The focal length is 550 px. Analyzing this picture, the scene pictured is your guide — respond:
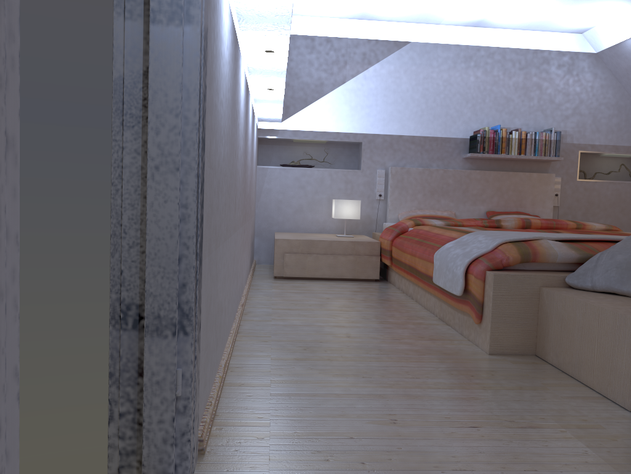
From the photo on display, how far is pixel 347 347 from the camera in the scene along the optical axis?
2.42m

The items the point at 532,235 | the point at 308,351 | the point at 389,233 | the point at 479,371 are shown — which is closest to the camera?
the point at 479,371

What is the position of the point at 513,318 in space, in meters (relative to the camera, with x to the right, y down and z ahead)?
(0.87, 0.35, 2.39)

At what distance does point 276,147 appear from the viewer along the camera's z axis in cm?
555

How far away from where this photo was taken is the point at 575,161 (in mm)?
5489

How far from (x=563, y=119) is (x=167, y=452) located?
534cm

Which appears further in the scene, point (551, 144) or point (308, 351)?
point (551, 144)

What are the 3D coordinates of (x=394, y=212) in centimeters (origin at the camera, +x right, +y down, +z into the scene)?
(77, -24, 528)

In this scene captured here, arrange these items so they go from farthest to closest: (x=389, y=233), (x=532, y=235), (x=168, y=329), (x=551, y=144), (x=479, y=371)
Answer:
(x=551, y=144), (x=389, y=233), (x=532, y=235), (x=479, y=371), (x=168, y=329)

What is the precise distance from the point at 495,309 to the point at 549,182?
11.4 feet

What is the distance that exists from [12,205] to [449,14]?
5255 millimetres

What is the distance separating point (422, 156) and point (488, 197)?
764mm

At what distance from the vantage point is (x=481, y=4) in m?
4.72

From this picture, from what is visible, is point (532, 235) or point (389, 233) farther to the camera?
point (389, 233)

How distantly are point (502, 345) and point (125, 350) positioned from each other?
1.72 metres

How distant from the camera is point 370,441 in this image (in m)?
1.48

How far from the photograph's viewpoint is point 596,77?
545 centimetres

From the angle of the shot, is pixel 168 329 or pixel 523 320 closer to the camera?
pixel 168 329

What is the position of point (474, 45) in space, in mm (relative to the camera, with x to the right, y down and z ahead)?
(1549, -1867, 5333)

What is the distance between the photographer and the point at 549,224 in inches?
171

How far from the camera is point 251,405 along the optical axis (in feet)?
5.59

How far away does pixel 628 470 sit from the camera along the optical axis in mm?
1372

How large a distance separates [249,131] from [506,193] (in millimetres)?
2939
